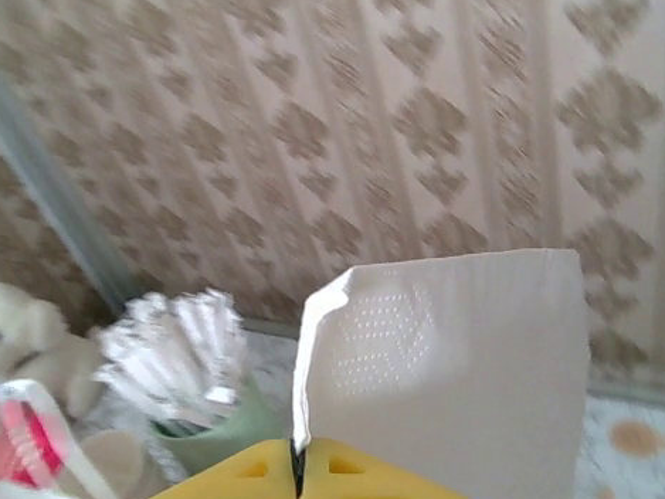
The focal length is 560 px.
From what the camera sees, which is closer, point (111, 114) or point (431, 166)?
point (431, 166)

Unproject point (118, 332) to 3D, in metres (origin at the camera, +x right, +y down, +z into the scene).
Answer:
(-0.201, 0.078, 0.505)

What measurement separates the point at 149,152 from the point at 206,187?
0.092 m

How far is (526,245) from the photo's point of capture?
54.9cm

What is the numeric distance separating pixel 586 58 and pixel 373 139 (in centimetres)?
19.7

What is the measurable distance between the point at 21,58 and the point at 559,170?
67.3 centimetres

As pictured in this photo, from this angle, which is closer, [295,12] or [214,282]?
[295,12]

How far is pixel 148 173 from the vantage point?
751mm

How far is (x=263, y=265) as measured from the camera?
76.5 centimetres

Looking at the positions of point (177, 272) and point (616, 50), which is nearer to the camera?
point (616, 50)

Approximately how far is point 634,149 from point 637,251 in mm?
102

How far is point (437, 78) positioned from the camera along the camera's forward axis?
0.478 m

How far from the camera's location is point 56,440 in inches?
26.40

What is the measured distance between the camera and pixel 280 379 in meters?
0.719

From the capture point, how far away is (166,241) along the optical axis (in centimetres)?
84.1

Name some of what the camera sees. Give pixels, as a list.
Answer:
- napkin [457, 372]

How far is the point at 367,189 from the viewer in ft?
1.942

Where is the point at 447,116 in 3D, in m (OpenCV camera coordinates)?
(0.100, -0.116, 0.497)
